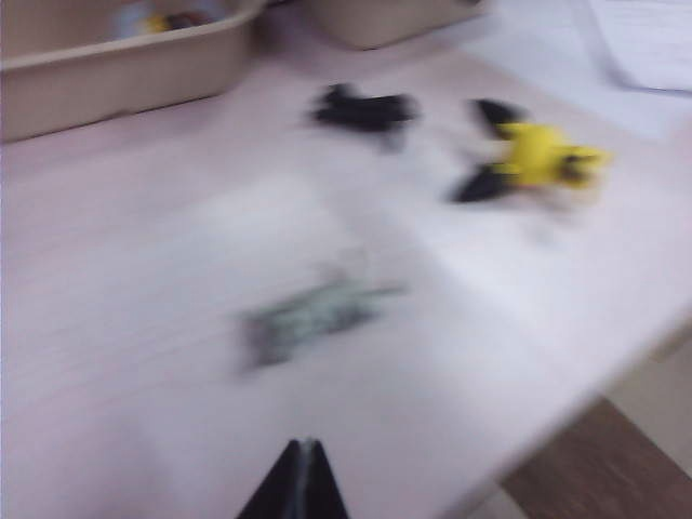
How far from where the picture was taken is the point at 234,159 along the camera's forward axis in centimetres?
26.1

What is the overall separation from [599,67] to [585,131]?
0.085 meters

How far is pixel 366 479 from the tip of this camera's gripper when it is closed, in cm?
7.6

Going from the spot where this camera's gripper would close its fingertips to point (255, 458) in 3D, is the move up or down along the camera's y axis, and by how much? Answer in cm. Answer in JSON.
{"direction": "down", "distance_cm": 2.8}

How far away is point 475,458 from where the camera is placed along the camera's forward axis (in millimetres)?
168

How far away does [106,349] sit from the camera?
18.6 cm

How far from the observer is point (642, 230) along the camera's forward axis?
0.805 ft

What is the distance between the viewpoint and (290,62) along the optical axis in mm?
328

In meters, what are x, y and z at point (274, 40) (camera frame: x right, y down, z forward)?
(-0.057, -0.154, 0.346)

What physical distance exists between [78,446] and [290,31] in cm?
30.0

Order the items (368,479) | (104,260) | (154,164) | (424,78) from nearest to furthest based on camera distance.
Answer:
(368,479), (104,260), (154,164), (424,78)

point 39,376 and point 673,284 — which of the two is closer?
point 39,376

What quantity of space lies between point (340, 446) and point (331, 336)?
0.043m

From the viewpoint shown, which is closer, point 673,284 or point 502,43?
point 673,284

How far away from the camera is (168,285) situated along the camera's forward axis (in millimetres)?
206

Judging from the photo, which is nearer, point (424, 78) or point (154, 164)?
point (154, 164)

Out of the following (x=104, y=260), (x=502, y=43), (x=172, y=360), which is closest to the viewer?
(x=172, y=360)

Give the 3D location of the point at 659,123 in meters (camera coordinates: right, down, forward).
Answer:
(0.190, -0.086, 0.309)

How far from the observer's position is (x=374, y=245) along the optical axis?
228 mm

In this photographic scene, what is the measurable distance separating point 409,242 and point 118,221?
13.5 cm

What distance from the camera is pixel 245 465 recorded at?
0.531 ft

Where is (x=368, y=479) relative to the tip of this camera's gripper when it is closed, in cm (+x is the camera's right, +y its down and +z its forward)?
(1.4, 3.4, 6.7)

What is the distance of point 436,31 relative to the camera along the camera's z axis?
370mm

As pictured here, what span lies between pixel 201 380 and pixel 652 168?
0.263 meters

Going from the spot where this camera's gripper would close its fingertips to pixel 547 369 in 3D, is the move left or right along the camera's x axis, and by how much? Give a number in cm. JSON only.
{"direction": "right", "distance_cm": 8.4}

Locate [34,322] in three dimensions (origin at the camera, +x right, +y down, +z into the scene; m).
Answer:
(-0.125, 0.024, 0.191)

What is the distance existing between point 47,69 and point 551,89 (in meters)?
0.292
